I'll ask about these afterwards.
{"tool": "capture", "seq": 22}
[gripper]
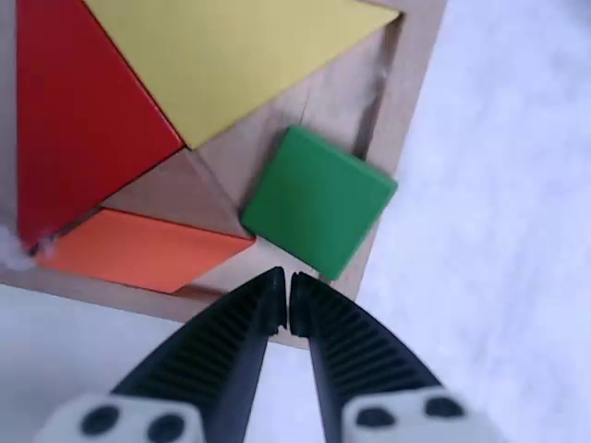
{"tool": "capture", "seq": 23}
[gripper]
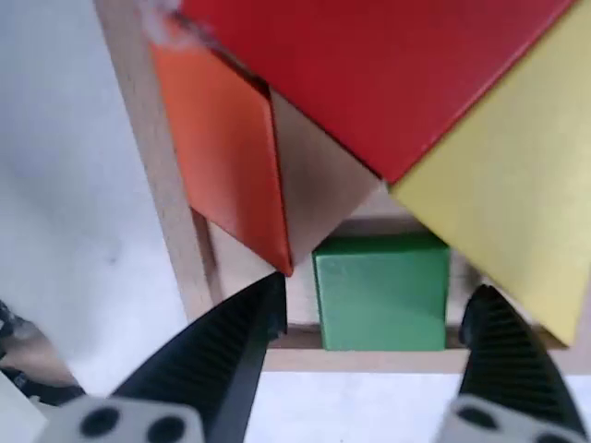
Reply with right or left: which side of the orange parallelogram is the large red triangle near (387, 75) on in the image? right
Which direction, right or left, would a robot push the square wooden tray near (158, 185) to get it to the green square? right
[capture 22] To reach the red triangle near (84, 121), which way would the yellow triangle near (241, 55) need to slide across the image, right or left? left
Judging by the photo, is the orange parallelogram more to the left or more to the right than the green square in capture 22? left
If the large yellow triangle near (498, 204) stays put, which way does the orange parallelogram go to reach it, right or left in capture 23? right
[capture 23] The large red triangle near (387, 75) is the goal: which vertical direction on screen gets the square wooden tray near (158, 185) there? up
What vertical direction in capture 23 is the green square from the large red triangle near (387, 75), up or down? down
